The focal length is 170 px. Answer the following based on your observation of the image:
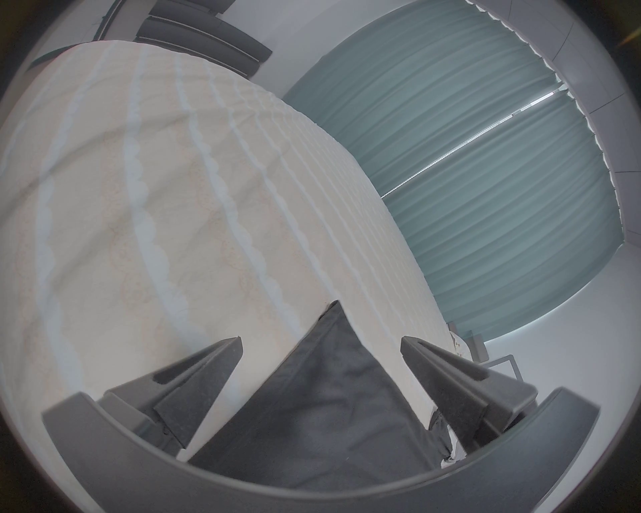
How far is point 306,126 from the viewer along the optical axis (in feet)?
1.748

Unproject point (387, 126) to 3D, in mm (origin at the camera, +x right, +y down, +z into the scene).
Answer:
(574, -1101, 1195)

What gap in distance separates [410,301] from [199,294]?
0.542m

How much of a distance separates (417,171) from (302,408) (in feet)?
5.153

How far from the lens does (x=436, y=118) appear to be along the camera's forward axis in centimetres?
98.2

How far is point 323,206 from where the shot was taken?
0.303 m

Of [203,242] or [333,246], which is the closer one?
[203,242]

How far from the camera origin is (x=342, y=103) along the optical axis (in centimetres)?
129.6

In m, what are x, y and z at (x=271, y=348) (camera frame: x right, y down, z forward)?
(-0.037, 0.071, 0.122)

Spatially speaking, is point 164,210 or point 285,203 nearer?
point 164,210

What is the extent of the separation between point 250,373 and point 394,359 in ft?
0.829

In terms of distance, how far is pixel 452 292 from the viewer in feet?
4.196

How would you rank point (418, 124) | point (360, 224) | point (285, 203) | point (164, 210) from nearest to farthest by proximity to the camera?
point (164, 210)
point (285, 203)
point (360, 224)
point (418, 124)

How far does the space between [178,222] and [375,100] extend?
1812 mm

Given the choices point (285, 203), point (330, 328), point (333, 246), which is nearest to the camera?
point (330, 328)

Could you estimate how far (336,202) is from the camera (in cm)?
36.6

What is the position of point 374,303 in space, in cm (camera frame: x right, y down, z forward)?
(9.5, 8.0, 28.8)

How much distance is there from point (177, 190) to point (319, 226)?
0.191 meters

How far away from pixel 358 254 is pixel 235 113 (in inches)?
13.43

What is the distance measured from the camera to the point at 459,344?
0.951 metres

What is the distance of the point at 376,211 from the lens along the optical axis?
2.224 feet

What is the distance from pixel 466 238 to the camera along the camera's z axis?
1127mm

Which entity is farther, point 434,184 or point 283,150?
point 434,184
